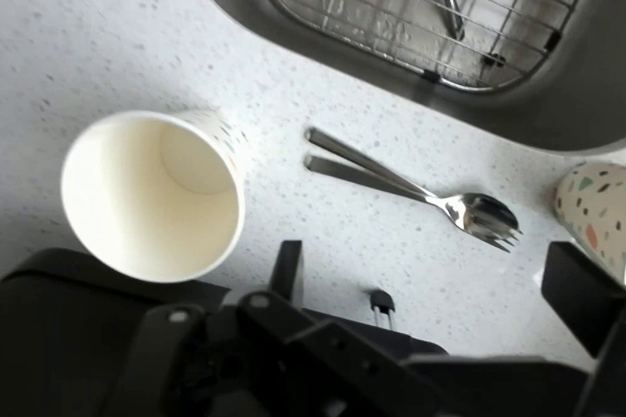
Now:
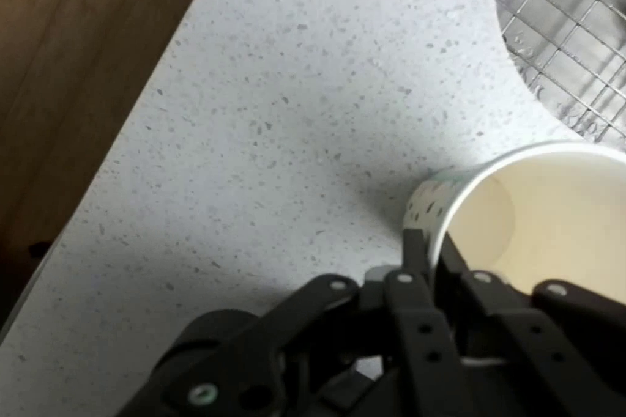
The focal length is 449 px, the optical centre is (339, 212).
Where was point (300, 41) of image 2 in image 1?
[41, 27]
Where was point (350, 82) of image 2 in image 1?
[95, 50]
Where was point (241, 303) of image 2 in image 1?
hidden
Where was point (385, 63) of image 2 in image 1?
[115, 28]
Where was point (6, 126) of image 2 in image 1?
out of view
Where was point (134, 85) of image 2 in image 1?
hidden
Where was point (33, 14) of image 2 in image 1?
out of view
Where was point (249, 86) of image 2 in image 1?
[17, 73]
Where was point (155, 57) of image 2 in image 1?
hidden
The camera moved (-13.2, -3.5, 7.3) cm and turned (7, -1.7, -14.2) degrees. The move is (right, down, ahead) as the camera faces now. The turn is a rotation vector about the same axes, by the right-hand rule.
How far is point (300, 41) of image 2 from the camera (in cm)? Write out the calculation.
Match in image 1: (41, 27)
Lens distortion: small
With the camera's turn undone = (41, 27) rotated by (-7, 1.7, 14.2) degrees = (118, 30)
Parallax in x = 118 − 300 = -182 px
Pixels from centre = 118 − 339 = -221 px
Depth = (focal length × move right − pixels from centre × move ahead) ÷ parallax = (449 × (-13.2) − (-221) × 7.3) ÷ (-182) = (-5926.8 − (-1613.3)) ÷ (-182) = -4313.5 ÷ (-182) = 23.7 cm
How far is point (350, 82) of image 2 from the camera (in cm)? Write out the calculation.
Match in image 1: (95, 50)
Lens distortion: small
With the camera's turn undone = (95, 50) rotated by (-7, 1.7, 14.2) degrees = (159, 61)
Parallax in x = 159 − 350 = -191 px
Pixels from centre = 159 − 339 = -180 px
Depth = (focal length × move right − pixels from centre × move ahead) ÷ parallax = (449 × (-13.2) − (-180) × 7.3) ÷ (-191) = (-5926.8 − (-1314)) ÷ (-191) = -4612.8 ÷ (-191) = 24.2 cm
